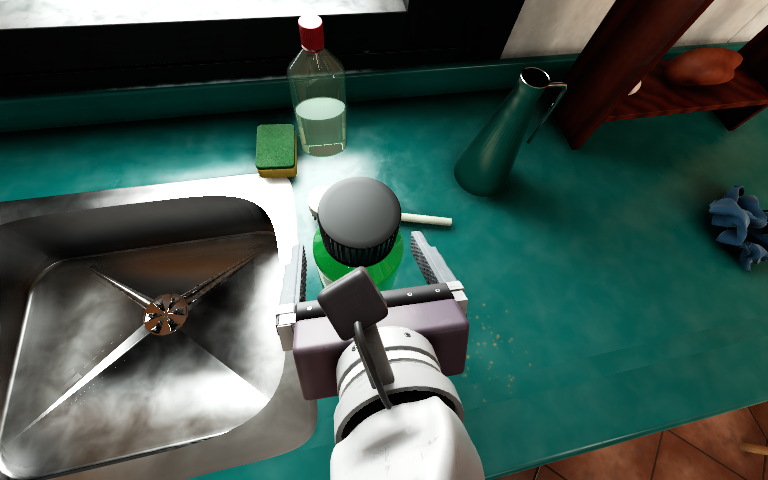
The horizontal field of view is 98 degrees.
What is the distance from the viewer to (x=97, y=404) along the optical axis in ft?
1.87

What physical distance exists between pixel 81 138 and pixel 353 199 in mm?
628

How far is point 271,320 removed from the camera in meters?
0.65

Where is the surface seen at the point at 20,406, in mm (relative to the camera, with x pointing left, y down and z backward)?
(604, 276, -558)

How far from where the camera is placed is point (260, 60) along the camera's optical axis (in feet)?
1.88

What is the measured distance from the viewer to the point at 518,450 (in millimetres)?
451

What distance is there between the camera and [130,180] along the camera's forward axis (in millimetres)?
571

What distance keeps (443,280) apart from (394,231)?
5.8cm

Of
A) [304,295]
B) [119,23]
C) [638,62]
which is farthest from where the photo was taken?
[638,62]

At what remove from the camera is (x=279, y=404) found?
0.45m

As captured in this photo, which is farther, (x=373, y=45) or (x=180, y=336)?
(x=180, y=336)

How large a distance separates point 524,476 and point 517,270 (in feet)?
3.48

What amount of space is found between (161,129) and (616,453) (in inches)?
68.75

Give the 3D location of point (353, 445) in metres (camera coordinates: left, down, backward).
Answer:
(0.014, 0.094, -0.154)

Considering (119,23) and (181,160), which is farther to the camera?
(181,160)

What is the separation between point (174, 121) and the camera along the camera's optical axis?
63.0 centimetres

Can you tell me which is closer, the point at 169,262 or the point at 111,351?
the point at 111,351

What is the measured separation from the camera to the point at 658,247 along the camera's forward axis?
0.60 metres

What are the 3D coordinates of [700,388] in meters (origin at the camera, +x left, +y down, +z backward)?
(-0.475, 0.223, -0.505)

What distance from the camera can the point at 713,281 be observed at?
583 mm

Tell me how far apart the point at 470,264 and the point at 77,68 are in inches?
27.17

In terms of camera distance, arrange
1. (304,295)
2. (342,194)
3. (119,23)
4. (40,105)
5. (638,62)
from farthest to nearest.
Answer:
(40,105) → (638,62) → (119,23) → (304,295) → (342,194)

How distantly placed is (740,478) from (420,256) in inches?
71.84
